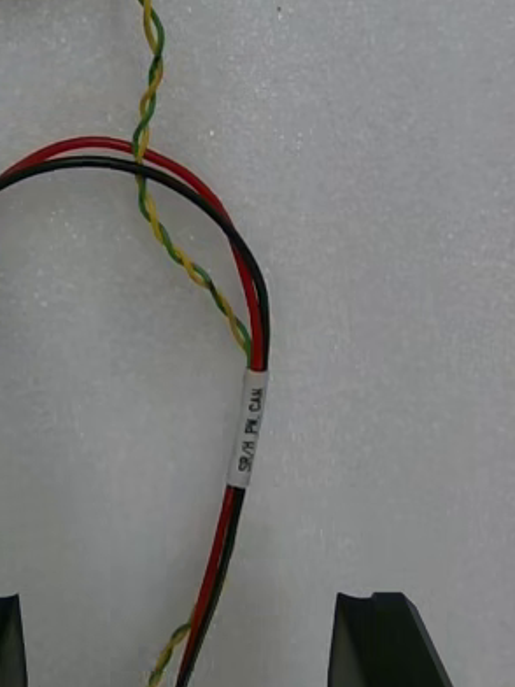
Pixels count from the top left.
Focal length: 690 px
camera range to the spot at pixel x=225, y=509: 14 centimeters
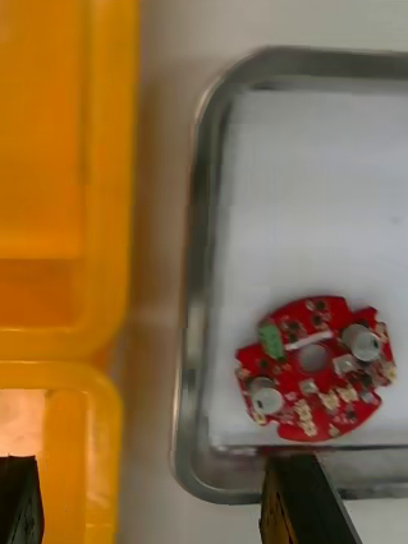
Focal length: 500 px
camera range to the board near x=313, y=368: 31 centimeters
